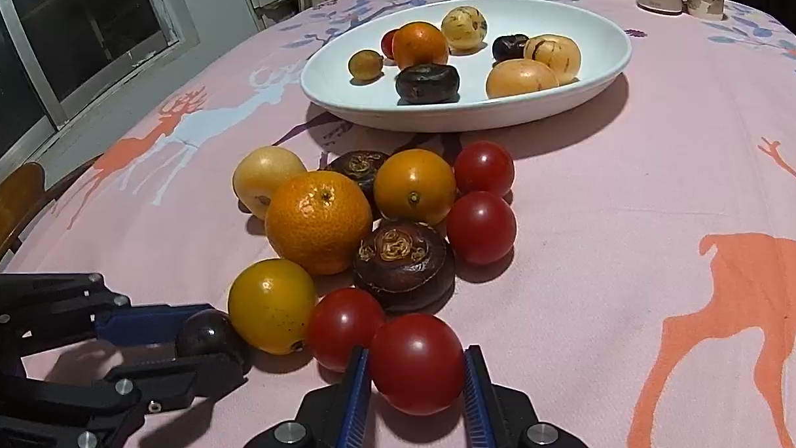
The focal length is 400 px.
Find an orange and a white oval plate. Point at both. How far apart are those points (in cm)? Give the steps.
Orange: pixel (318, 219), depth ≈ 15.8 cm
White oval plate: pixel (547, 20), depth ≈ 32.0 cm
Offset across the image ≈ 26.4 cm
Depth offset = 32.0 − 15.8 = 16.2 cm
Straight-line distance = √(offset across the image² + depth offset²) = √(26.4² + 16.2²) = 31.0 cm
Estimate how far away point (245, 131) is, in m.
0.317
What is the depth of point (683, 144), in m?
0.197
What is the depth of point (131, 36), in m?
1.024
